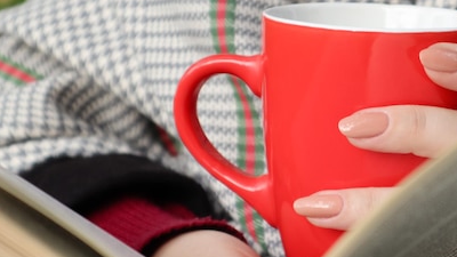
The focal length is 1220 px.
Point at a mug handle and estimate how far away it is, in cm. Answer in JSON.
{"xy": [199, 138], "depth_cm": 44.9}
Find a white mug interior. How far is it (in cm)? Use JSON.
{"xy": [374, 16], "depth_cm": 48.3}
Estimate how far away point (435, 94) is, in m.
0.410
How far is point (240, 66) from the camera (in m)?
0.440
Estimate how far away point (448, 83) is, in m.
0.406
